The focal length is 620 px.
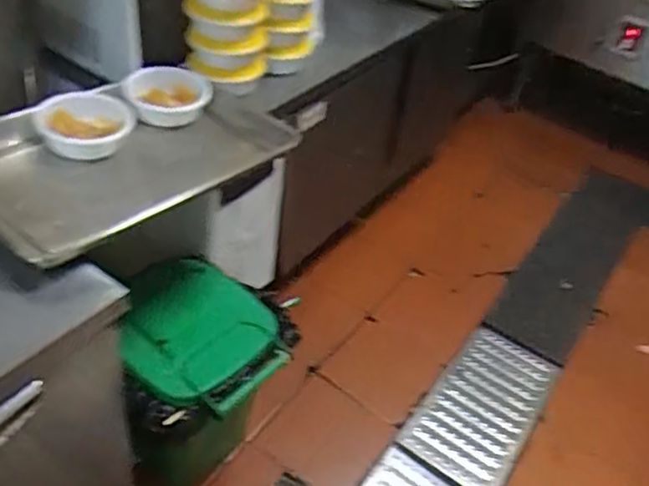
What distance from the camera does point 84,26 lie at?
1361 mm

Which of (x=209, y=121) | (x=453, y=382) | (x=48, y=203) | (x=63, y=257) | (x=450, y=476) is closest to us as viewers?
(x=63, y=257)

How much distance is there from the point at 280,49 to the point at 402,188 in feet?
4.025

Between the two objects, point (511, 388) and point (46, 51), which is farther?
point (511, 388)

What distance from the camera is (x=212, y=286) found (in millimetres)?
1436

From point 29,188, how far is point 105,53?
39.1cm

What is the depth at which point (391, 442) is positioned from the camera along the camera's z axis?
1814mm

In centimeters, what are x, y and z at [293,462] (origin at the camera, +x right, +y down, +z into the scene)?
(-8.4, 58.6, 166.3)

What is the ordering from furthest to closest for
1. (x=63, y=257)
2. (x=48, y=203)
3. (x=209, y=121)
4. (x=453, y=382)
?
(x=453, y=382) → (x=209, y=121) → (x=48, y=203) → (x=63, y=257)

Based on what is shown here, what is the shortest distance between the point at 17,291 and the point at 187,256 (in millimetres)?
576

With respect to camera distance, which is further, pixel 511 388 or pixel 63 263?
pixel 511 388

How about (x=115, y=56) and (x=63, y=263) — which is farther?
(x=115, y=56)

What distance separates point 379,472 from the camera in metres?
1.736

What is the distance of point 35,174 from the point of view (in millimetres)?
1161

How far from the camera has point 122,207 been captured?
1210 mm

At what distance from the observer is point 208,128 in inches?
53.09

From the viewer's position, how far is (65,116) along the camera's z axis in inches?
50.34

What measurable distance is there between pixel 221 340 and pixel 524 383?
1.186 meters

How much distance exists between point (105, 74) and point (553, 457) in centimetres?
164.8

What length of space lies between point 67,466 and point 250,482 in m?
0.448

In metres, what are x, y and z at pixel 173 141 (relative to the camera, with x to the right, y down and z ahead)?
(-0.320, -0.215, 1.320)

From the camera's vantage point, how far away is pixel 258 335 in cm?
139.9

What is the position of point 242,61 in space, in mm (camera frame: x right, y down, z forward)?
(-194, -428, 1465)
